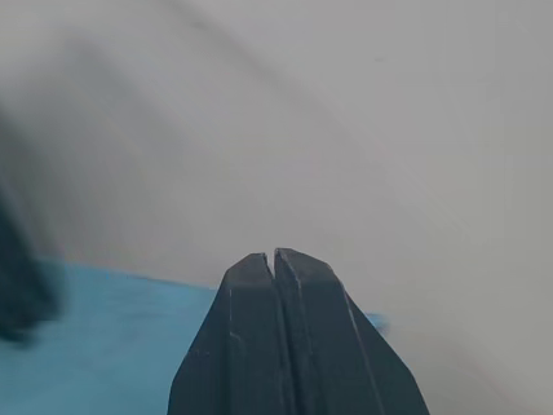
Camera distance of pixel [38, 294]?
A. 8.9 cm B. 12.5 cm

A. 8.9 cm

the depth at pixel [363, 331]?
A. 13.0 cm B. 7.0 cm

B. 7.0 cm

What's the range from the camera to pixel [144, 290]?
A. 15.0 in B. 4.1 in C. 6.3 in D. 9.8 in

B. 4.1 in

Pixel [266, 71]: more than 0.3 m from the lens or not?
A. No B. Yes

A. No

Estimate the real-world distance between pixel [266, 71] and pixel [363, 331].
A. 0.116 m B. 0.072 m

A. 0.116 m

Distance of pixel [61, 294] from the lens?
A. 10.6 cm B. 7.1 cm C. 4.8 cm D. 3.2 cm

A. 10.6 cm

